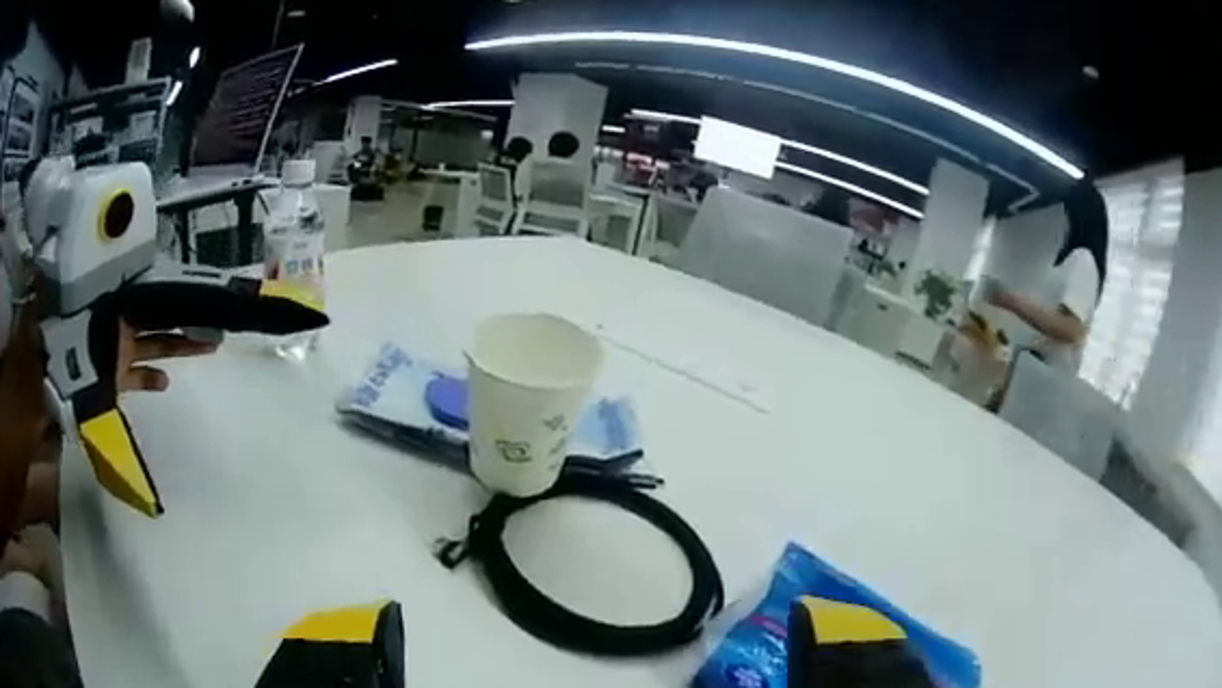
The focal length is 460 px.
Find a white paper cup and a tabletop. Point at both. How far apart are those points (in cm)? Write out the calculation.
White paper cup: at (530, 403), depth ≈ 20.7 cm
Tabletop: at (286, 526), depth ≈ 20.6 cm
Offset across the image ≈ 15.3 cm
Depth offset = 20.7 - 20.6 = 0.1 cm
Total distance = sqrt(offset across the image^2 + depth offset^2) = sqrt(15.3^2 + 0.1^2) = 15.3 cm
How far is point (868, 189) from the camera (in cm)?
390.3
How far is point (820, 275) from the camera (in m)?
1.037
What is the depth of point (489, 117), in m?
4.236
